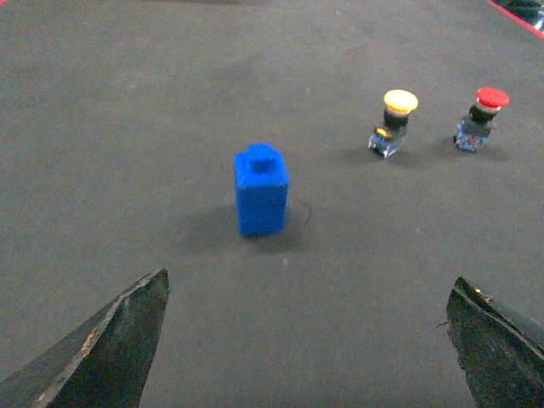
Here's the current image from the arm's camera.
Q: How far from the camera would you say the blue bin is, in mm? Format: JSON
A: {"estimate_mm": 307}
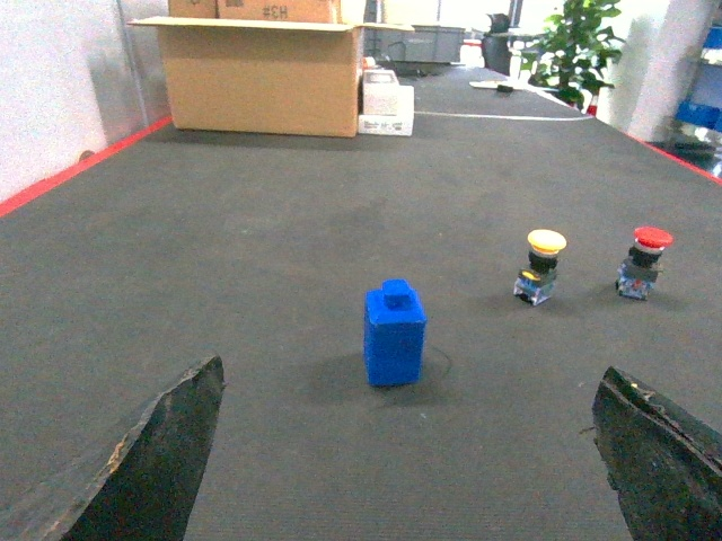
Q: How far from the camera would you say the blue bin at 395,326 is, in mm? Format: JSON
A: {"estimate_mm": 368}
